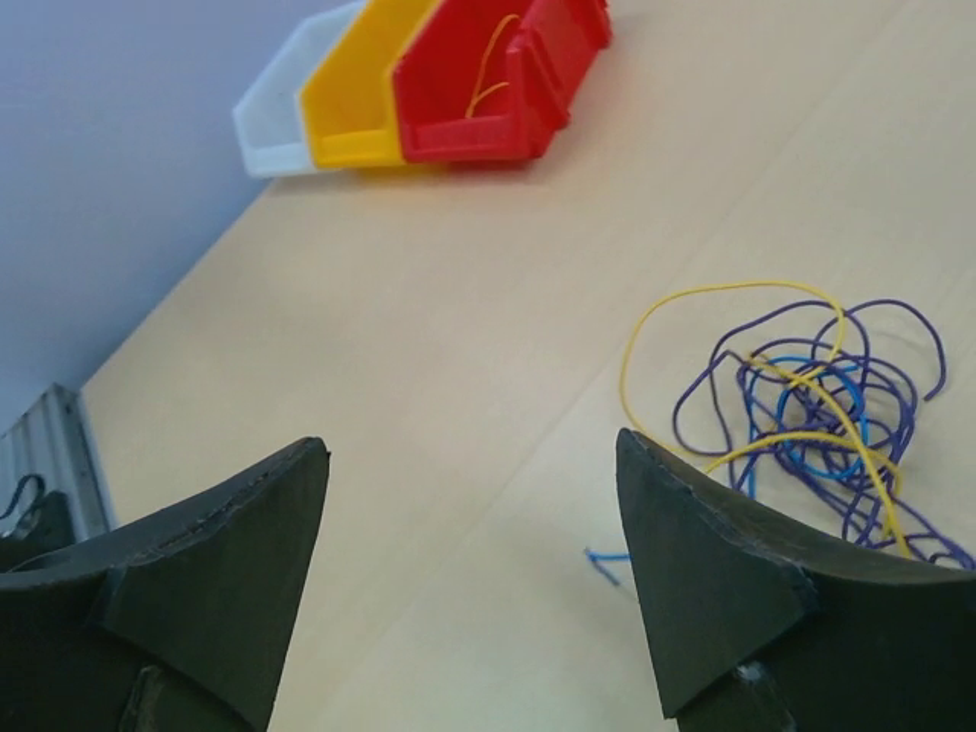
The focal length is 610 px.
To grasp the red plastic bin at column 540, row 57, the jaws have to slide right.
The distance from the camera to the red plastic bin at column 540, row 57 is 41.5 cm.
